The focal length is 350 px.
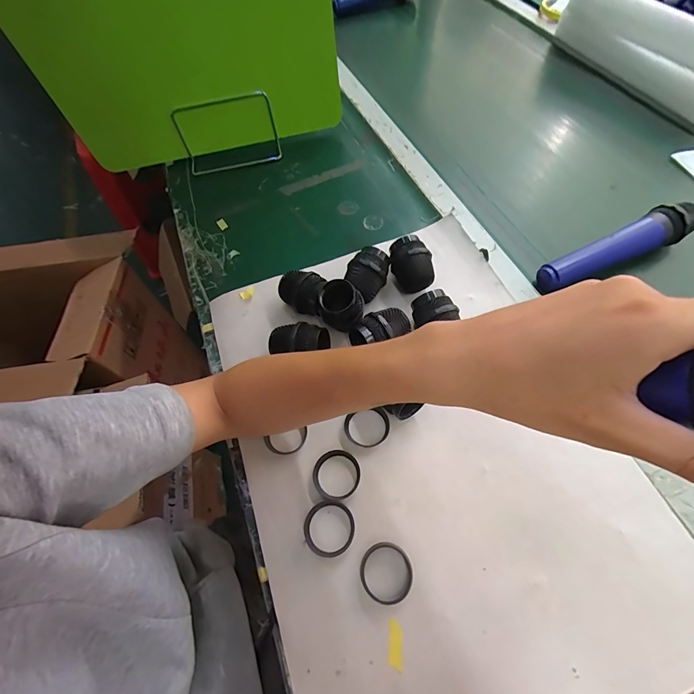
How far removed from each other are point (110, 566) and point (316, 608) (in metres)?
0.160

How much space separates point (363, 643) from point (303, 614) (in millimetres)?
52

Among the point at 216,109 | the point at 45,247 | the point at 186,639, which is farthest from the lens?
the point at 45,247

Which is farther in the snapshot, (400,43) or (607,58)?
(400,43)

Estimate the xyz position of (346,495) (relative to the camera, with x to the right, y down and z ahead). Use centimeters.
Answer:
(0.0, 13.7, 32.3)

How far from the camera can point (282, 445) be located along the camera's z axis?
35.0 cm

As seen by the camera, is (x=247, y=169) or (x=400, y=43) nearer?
(x=247, y=169)

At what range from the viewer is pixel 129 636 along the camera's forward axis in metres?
0.271

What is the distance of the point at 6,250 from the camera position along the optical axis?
897 millimetres

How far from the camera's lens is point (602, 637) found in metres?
0.259

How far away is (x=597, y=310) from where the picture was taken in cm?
14.6

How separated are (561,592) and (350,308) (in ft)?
0.993

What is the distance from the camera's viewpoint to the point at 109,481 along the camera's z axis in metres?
0.231

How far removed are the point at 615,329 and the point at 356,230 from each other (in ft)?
1.259

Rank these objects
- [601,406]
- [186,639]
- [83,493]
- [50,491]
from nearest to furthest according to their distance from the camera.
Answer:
[601,406]
[50,491]
[83,493]
[186,639]

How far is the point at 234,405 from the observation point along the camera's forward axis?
0.285m

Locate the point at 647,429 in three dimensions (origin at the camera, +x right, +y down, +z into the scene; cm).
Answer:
(11.8, 3.2, 13.7)

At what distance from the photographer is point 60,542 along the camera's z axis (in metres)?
0.202

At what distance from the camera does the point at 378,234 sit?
0.477 meters

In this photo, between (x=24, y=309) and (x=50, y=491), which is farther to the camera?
(x=24, y=309)

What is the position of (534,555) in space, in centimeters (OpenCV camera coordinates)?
(15.9, 17.6, 29.5)

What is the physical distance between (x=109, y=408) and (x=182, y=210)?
15.70 inches

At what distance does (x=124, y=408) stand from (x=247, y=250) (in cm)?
30.3
